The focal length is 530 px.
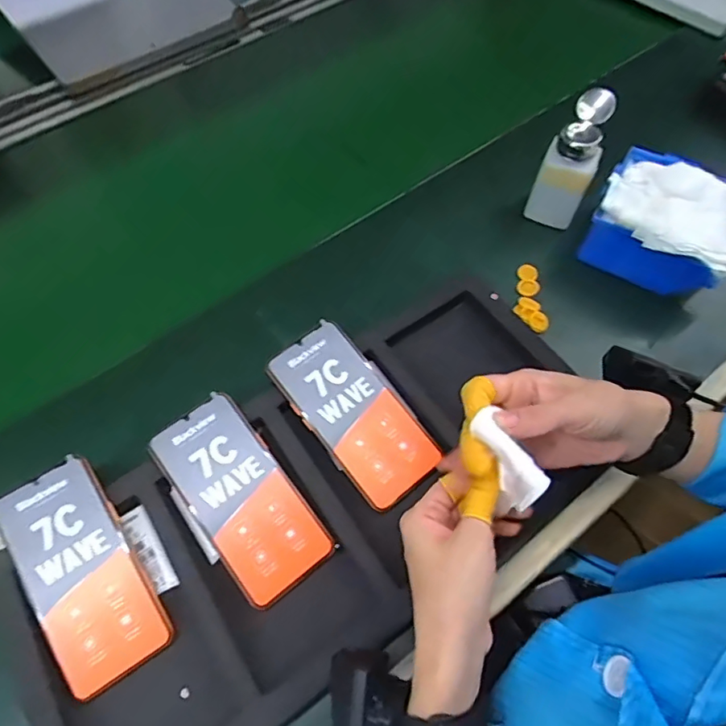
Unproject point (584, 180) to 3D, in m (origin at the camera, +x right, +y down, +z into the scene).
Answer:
(0.216, -0.178, 0.514)

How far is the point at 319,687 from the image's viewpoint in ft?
1.19

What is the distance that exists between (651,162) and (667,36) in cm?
35.0

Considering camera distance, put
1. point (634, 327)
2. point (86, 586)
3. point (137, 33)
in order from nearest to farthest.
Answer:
point (86, 586)
point (634, 327)
point (137, 33)

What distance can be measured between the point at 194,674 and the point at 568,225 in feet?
1.76

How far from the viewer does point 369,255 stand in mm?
561

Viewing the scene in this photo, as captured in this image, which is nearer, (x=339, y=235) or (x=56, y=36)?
(x=339, y=235)

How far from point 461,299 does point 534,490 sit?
0.767 ft

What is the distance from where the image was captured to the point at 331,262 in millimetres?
555

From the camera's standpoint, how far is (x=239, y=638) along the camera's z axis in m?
0.38

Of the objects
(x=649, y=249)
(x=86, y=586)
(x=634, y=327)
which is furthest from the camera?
(x=634, y=327)

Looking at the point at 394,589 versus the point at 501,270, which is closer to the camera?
the point at 394,589

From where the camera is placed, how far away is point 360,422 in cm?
44.6

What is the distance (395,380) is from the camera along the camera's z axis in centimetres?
47.3

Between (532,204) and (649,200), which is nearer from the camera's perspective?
(649,200)

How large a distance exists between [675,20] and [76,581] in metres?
0.93

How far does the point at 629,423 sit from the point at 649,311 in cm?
24.7

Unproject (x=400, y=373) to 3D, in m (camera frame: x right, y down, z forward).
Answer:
(0.034, 0.009, 0.476)

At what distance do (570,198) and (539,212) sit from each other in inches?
1.53

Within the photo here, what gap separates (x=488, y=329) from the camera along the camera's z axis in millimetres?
498

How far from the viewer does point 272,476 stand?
1.407ft

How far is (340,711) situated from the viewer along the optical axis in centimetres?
31.5

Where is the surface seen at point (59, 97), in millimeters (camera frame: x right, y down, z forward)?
(-423, -370, 736)
